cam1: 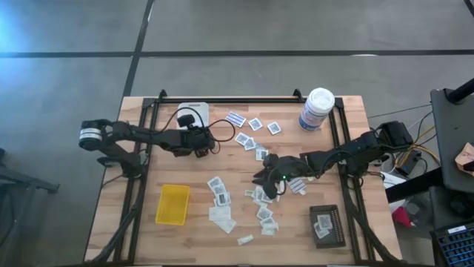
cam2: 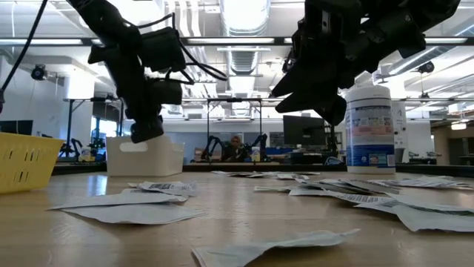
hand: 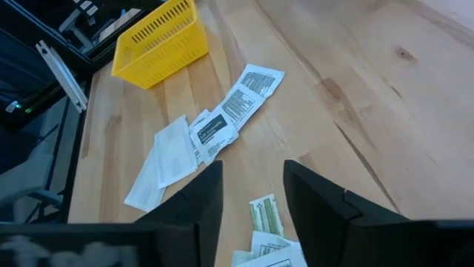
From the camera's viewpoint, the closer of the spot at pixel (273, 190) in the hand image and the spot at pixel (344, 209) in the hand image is the spot at pixel (344, 209) in the hand image.
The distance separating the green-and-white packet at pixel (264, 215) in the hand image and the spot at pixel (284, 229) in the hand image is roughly 2.1cm.
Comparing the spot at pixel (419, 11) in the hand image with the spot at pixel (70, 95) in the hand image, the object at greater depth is the spot at pixel (70, 95) in the hand image.
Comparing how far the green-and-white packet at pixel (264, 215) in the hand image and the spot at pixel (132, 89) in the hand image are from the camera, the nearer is the green-and-white packet at pixel (264, 215) in the hand image.
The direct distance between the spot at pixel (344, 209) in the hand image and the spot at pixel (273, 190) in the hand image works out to 15.2cm.
